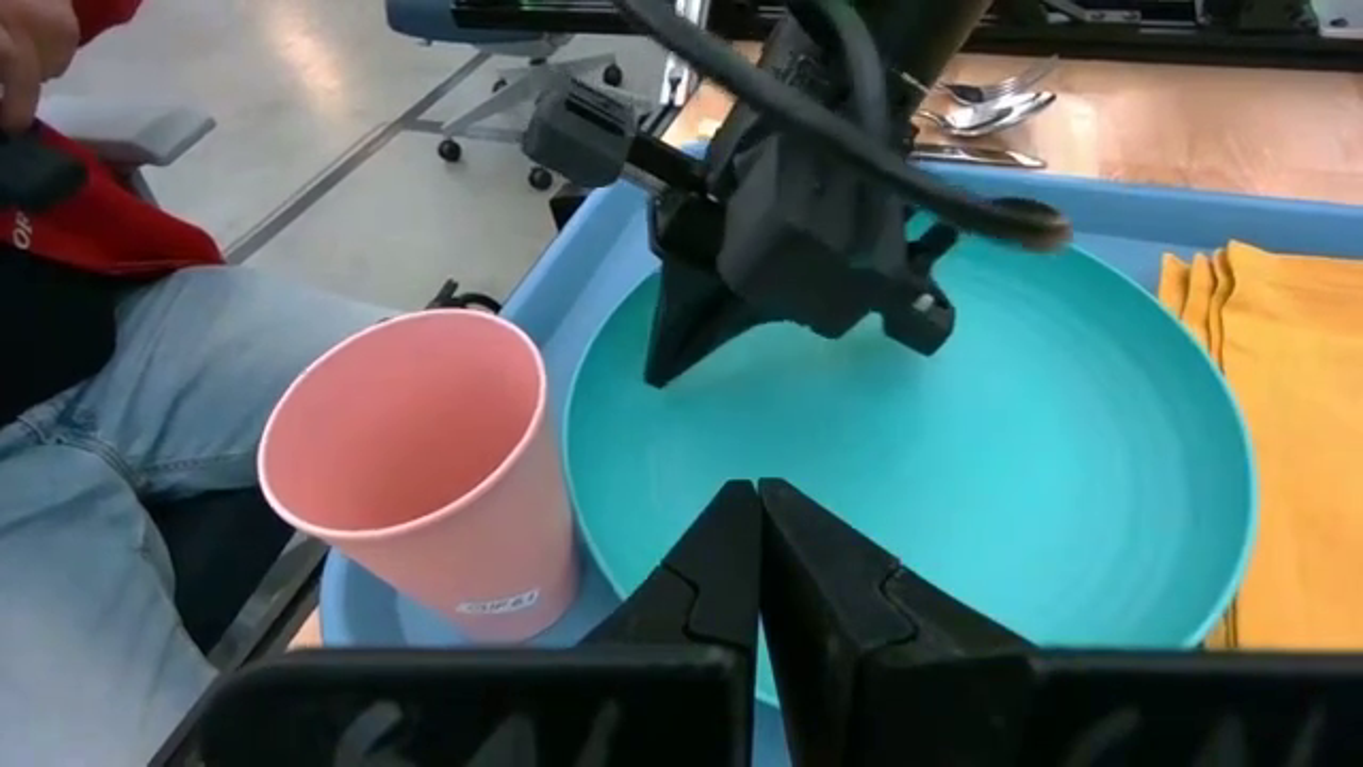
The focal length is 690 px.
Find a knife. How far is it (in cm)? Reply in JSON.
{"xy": [944, 152], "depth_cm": 41.8}
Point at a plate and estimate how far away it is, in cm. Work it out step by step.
Location: (1029, 457)
Endpoints: (569, 395), (1251, 467)
Apparent size = sqrt((1251 - 569)^2 + (467 - 395)^2) = 686 px
Real size ≈ 25.2 cm
Distance from the camera = focal length * real size / apparent size = 690 * 25.2 / 686 = 25.3 cm
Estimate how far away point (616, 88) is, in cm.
193.7
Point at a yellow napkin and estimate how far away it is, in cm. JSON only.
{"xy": [1270, 307], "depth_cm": 29.7}
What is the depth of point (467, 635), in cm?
25.2
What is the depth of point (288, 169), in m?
2.107
